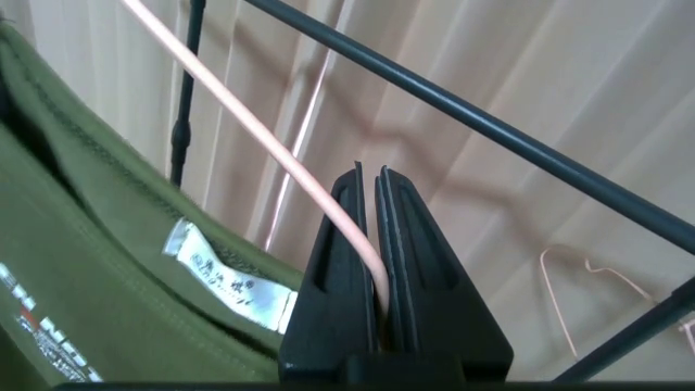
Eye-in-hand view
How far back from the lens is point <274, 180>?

The depth is 77.3 centimeters.

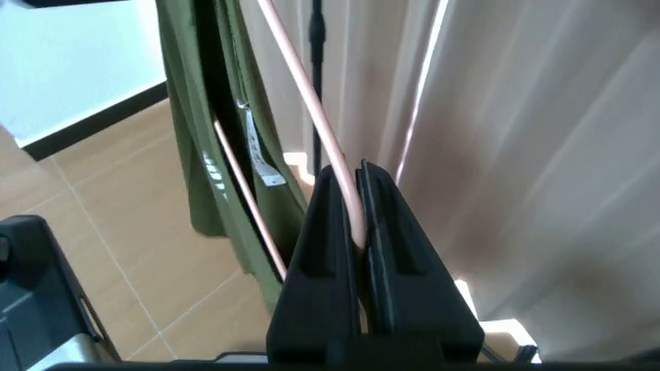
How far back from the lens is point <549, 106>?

The depth is 54.4 centimeters.

